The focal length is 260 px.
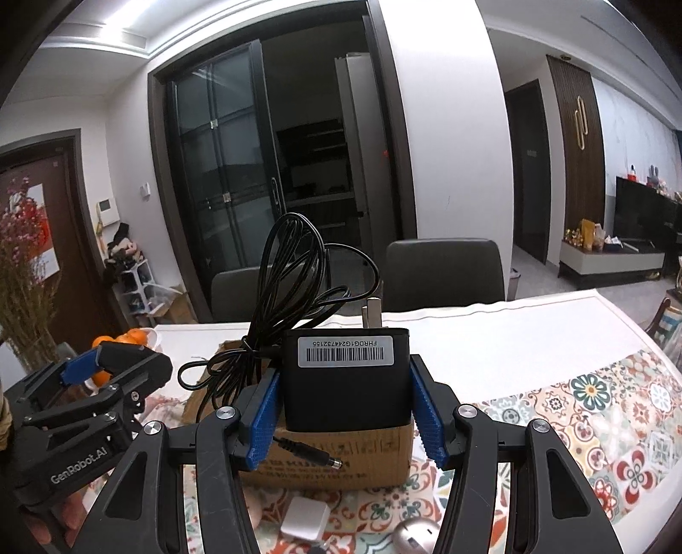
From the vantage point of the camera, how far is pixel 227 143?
4.151 ft

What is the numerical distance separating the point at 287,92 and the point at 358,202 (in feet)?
7.736

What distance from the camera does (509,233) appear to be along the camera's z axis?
4.141 ft

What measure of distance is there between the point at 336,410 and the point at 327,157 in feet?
11.010

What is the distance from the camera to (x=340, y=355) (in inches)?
3.78

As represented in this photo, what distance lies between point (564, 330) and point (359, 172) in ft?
4.403

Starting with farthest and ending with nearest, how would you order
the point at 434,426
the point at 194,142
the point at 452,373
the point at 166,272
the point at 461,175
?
the point at 166,272 → the point at 194,142 → the point at 461,175 → the point at 452,373 → the point at 434,426

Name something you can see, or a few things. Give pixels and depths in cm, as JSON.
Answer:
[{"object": "power adapter", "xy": [346, 377], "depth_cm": 9.4}]

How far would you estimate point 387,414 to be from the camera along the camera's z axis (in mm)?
94

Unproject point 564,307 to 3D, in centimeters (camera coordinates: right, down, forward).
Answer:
(55.1, 3.6, 49.1)

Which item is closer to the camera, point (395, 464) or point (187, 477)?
point (395, 464)

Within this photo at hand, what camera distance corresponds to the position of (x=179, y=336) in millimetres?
655

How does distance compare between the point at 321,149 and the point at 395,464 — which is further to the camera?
the point at 321,149

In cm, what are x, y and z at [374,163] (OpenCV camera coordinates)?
(16.6, -75.1, 137.6)

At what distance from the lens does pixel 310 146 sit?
289.8 centimetres

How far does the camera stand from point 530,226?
2.531 meters

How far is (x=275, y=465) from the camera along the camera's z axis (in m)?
0.222

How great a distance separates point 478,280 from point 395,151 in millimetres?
833
